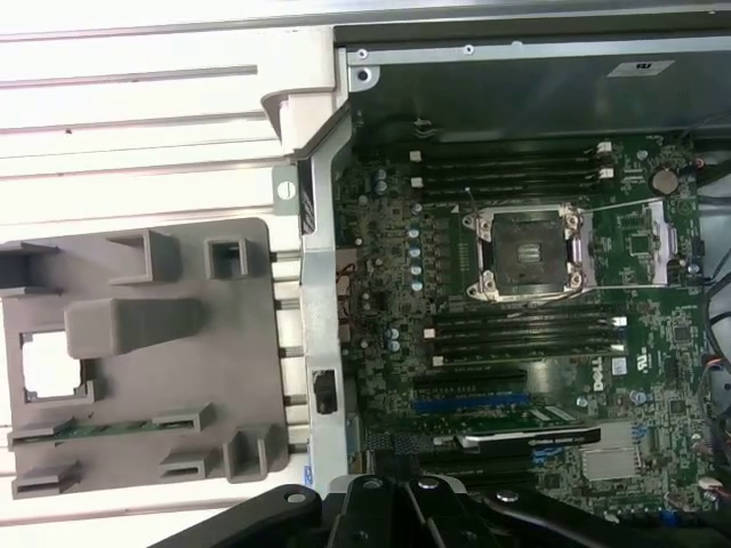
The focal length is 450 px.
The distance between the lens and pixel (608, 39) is 21.2 centimetres.
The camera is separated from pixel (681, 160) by 36.5 centimetres.
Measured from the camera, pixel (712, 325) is 36.9 centimetres away.
